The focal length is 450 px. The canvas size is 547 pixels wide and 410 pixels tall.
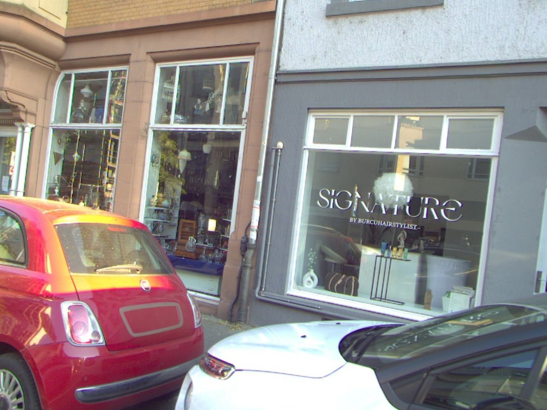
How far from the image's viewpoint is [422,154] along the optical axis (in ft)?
19.1

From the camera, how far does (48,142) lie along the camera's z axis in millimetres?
8722

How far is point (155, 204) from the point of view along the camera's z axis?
7.71 m

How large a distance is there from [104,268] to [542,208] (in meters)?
4.75

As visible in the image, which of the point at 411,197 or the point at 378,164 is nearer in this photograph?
the point at 411,197

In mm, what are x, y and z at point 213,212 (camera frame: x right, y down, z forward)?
(-1753, 201, 12840)

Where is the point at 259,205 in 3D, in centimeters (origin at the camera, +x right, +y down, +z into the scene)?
(-21, 1, 648)

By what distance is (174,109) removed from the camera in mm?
7532

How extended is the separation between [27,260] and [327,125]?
4264mm

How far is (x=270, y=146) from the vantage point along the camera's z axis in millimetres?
6576

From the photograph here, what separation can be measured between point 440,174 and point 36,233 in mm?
8965

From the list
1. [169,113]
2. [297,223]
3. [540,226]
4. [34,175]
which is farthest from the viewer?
[34,175]

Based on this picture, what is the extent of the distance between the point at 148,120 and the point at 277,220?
9.87ft

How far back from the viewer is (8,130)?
9034mm

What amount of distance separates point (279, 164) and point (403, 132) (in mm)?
1694

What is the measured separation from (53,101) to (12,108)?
791mm

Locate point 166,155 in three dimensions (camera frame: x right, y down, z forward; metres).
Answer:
(-2.11, -0.94, 8.79)

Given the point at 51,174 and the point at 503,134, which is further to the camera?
the point at 51,174

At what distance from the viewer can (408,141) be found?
19.5 feet

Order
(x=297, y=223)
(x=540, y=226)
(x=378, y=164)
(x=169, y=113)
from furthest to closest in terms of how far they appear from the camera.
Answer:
(x=378, y=164) > (x=169, y=113) > (x=297, y=223) > (x=540, y=226)

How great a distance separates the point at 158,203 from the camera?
7.80 m

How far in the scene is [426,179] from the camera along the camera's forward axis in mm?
10855

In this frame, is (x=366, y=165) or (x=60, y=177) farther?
(x=366, y=165)
